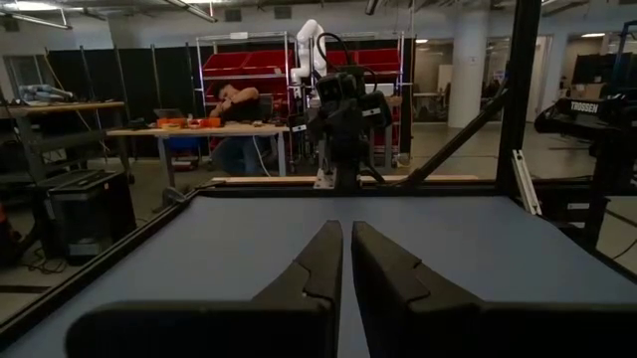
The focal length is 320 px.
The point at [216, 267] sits 19 inches from the camera.
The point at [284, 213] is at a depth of 27 inches.
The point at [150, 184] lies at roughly 154 inches from the camera.
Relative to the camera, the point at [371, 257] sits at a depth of 3 inches.
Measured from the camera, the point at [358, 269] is 4 inches away.
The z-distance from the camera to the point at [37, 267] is 85 inches.
